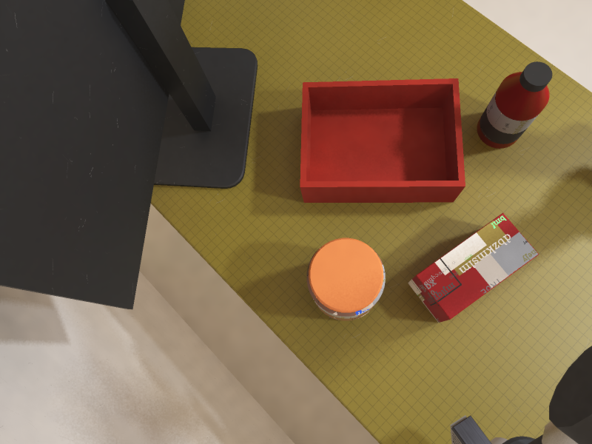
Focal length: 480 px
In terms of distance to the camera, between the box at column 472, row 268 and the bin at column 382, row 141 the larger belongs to the bin.
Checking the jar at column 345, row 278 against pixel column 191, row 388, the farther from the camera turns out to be pixel column 191, row 388.
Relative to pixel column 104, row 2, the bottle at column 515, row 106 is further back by 12.5 cm.
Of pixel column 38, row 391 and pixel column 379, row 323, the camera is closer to pixel column 38, row 391.
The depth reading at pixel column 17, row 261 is 34.2 cm.
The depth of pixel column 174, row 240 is 133.5 cm.
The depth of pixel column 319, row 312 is 62.4 cm.
